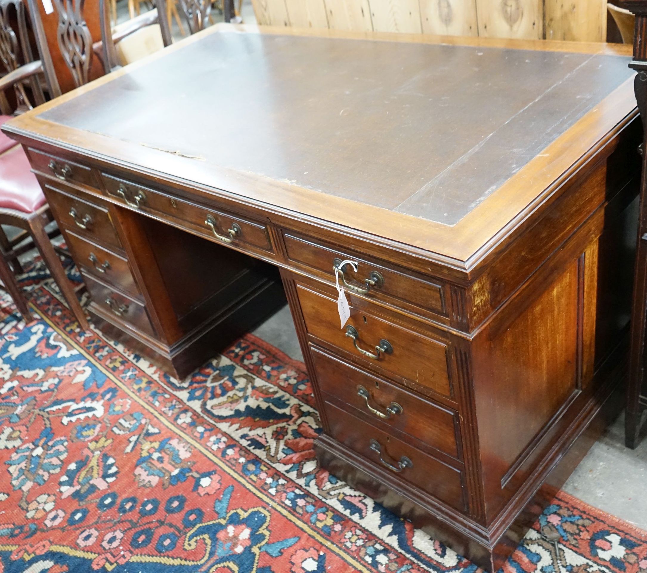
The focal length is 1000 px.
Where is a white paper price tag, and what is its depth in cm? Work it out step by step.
Position in the image: (341, 294)
Endpoints: (342, 327), (343, 261)
Size in pixels = √((343 − 342)² + (327 − 261)²) = 66 px
Real size ≈ 14.4 cm
Distance = focal length × real size ÷ size in pixels = 1000 × 14.4 ÷ 66 = 218.2 cm
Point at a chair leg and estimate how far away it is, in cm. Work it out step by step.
Position in the image: (57, 271)
Endpoints: (32, 221), (86, 329)
Size in pixels = √((86 − 32)² + (329 − 221)²) = 121 px
Real size ≈ 41.1 cm
Distance = focal length × real size ÷ size in pixels = 1000 × 41.1 ÷ 121 = 339.7 cm
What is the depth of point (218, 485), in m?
2.712
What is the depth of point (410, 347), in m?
2.137
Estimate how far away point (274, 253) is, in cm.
228.7
